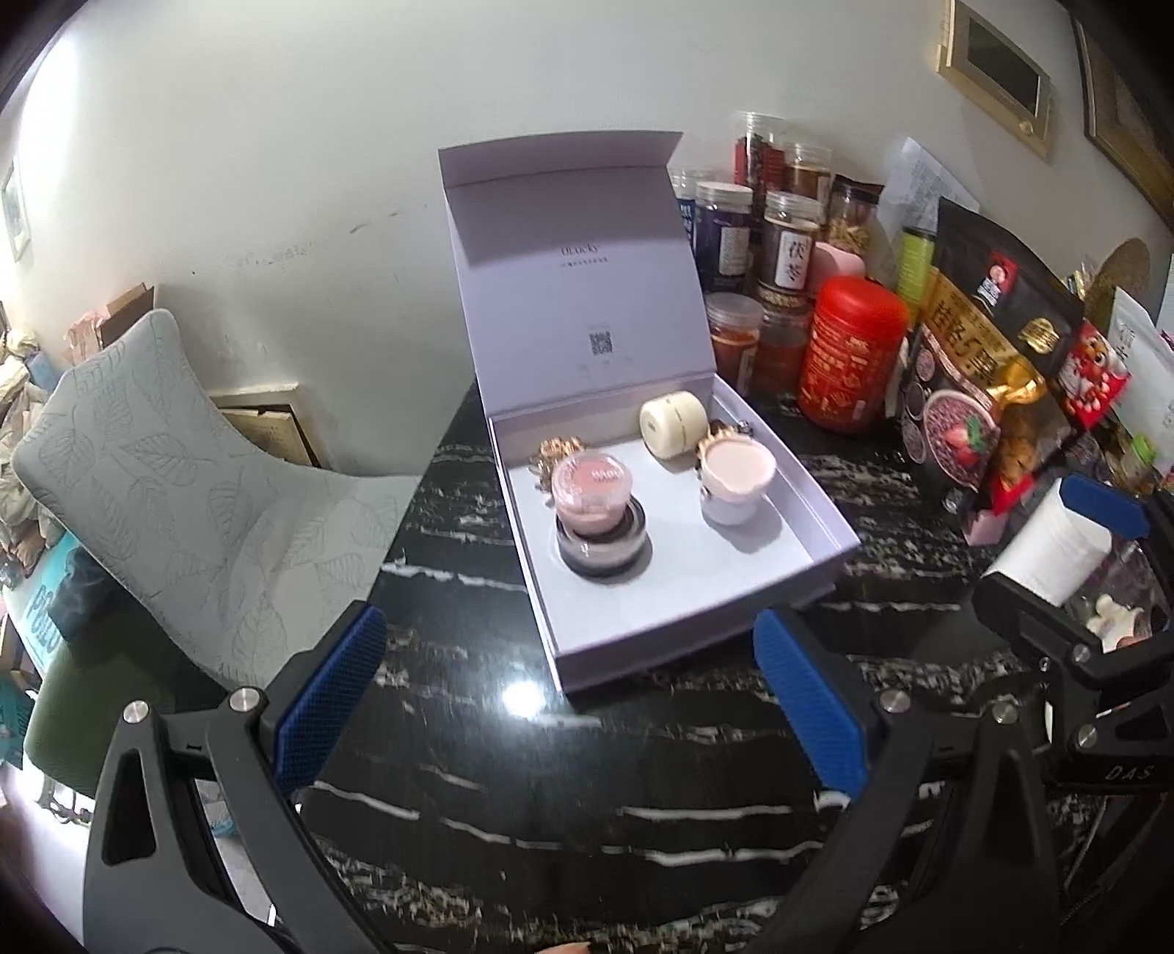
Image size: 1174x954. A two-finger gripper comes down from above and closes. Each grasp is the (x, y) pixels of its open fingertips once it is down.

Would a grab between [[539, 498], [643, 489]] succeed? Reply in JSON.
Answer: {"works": true}

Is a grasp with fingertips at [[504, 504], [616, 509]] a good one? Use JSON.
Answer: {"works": false, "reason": "finger_hits_object"}

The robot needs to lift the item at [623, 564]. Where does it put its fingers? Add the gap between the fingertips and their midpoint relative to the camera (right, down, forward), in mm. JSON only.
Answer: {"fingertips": [[539, 522], [649, 512]], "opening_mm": 79, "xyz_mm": [15, 34, 322]}

